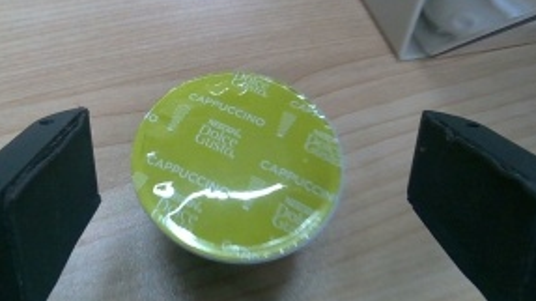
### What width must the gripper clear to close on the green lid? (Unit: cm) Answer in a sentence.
The span of the green lid from edge to edge is 5.2 centimetres.

